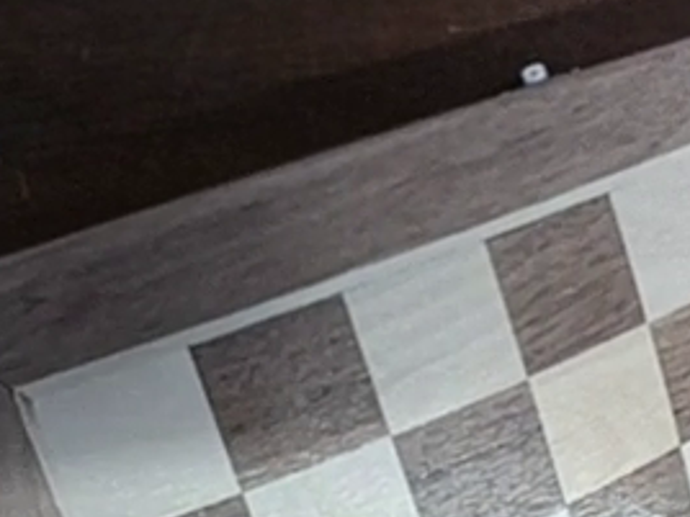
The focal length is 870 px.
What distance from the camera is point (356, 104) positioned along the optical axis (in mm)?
190

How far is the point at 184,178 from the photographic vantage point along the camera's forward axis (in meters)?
0.182

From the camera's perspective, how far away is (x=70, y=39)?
0.176 metres

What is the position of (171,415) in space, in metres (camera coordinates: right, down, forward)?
(-0.032, 0.029, 0.156)

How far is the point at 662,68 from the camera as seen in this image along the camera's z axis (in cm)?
18.1

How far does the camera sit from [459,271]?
16.9 centimetres

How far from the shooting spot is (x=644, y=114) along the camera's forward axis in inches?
7.06

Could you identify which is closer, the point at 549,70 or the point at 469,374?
the point at 469,374

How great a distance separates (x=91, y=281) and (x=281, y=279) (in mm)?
35

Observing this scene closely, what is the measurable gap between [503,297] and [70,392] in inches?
3.37

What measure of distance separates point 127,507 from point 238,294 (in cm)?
4.6

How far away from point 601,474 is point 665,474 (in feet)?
0.056

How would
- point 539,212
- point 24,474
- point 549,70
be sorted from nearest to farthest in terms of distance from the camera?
point 24,474 → point 539,212 → point 549,70

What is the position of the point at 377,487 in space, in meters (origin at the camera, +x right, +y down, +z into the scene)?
(0.006, 0.045, 0.165)

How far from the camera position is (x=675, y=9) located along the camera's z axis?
210 mm

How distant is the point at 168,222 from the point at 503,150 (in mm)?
68

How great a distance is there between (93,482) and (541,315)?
0.307 ft

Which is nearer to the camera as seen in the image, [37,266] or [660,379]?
[37,266]

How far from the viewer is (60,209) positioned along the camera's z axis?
0.176 meters

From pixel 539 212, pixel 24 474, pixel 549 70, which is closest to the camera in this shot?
pixel 24 474

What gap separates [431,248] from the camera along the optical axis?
168 millimetres

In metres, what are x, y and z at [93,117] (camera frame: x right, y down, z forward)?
(-0.053, -0.030, 0.177)

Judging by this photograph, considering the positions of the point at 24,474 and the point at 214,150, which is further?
the point at 214,150
